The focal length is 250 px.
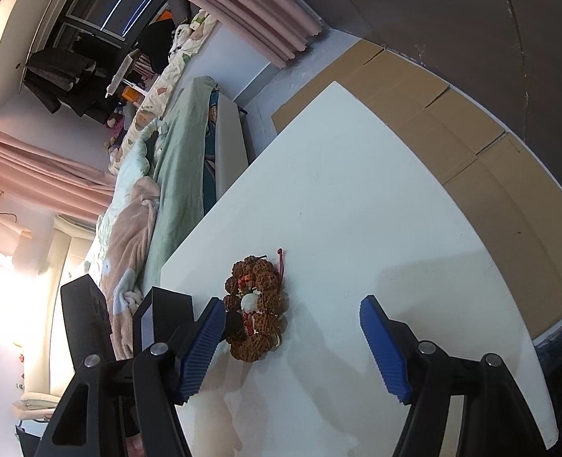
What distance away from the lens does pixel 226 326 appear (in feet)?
0.66

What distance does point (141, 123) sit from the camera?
1.54 meters

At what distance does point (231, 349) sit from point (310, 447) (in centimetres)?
10.9

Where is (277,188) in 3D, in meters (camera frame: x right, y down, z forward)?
(-0.003, -0.041, 0.254)

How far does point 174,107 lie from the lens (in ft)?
4.16

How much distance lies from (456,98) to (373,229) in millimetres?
717

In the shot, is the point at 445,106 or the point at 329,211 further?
the point at 445,106

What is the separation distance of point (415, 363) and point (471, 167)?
0.62 metres

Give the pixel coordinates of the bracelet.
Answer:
(257, 313)

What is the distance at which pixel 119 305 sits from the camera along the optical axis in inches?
18.33

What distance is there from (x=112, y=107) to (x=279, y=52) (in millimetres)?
1688

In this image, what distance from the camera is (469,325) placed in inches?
3.68

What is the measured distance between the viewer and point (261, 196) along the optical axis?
0.893ft

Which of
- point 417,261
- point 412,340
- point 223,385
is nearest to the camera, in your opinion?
point 412,340

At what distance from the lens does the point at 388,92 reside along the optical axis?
743 mm

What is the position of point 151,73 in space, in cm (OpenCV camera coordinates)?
(-124.2, -147.5, 179.5)

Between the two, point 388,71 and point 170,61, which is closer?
point 388,71

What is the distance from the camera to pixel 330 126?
22.5 centimetres
